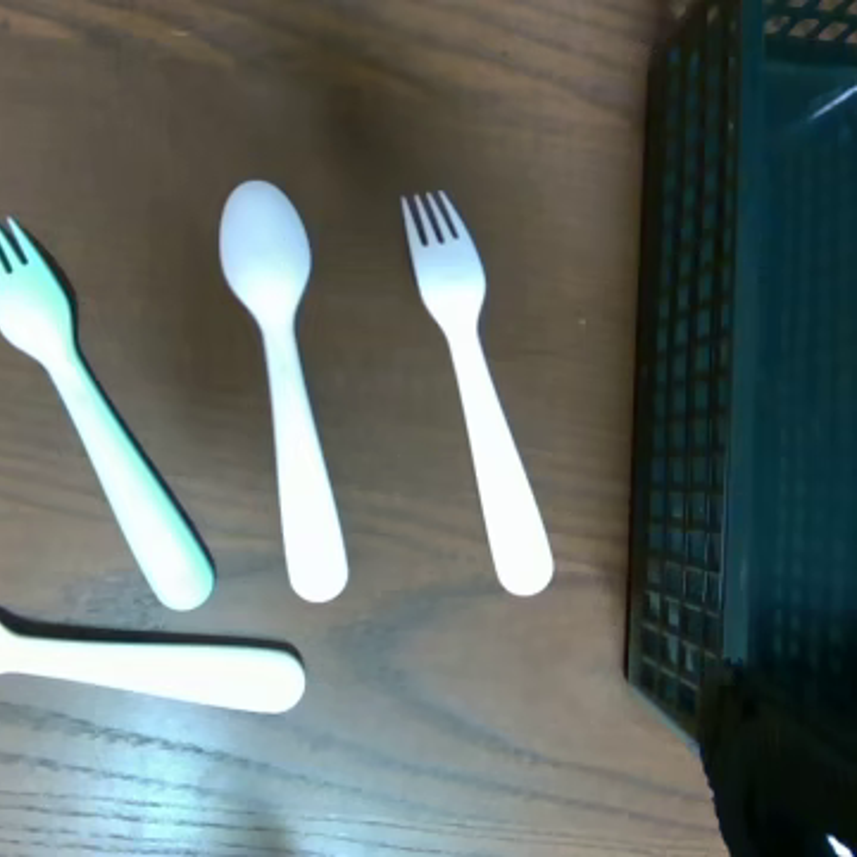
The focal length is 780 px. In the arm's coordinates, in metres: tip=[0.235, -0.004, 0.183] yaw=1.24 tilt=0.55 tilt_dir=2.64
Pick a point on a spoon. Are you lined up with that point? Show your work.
Spoon: at (263, 239)
Going straight down, the gripper lands at: (268, 566)
Gap right in the picture ≈ -0.005 m
Gap up in the picture ≈ 0.122 m
Picture right, in the arm's axes = (cos(yaw), sin(yaw)) = (cos(1.24), sin(1.24)) = (0.325, 0.946)
Picture up, in the arm's axes = (-sin(yaw), cos(yaw)) = (-0.946, 0.325)
Move = gap right × picture right + gap up × picture up = -0.005 × (0.325, 0.946) + 0.122 × (-0.946, 0.325) = (-0.117, 0.035) m
Goal = tip + move = (0.235, -0.004) + (-0.117, 0.035) = (0.118, 0.031) m
Distance to move = √((-0.117)² + 0.035²) = 0.122 m
Lined up (within 0.02 m)? 0.122 ≥ 0.02, so no
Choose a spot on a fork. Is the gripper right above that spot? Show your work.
Fork: at (443, 251)
Going straight down, the gripper lands at: (268, 566)
Gap right in the picture ≈ 0.064 m
Gap up in the picture ≈ 0.120 m
Picture right, in the arm's axes = (cos(yaw), sin(yaw)) = (cos(1.24), sin(1.24)) = (0.325, 0.946)
Picture up, in the arm's axes = (-sin(yaw), cos(yaw)) = (-0.946, 0.325)
Move = gap right × picture right + gap up × picture up = 0.064 × (0.325, 0.946) + 0.120 × (-0.946, 0.325) = (-0.093, 0.100) m
Goal = tip + move = (0.235, -0.004) + (-0.093, 0.100) = (0.142, 0.096) m
Distance to move = √((-0.093)² + 0.100²) = 0.137 m
Lined up (within 0.02 m)? 0.137 ≥ 0.02, so no
